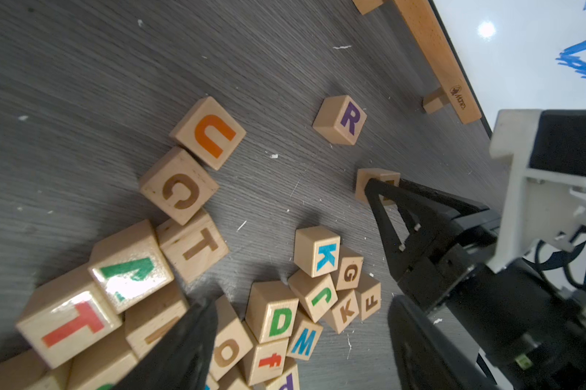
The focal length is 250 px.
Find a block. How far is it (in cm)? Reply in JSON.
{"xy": [207, 131], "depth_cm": 13.9}
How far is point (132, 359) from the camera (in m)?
0.13
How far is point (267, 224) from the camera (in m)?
0.20
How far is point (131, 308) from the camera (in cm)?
14.0
